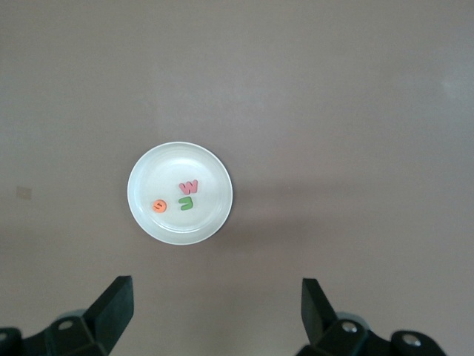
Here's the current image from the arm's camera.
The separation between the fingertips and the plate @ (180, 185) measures 15.9 in.
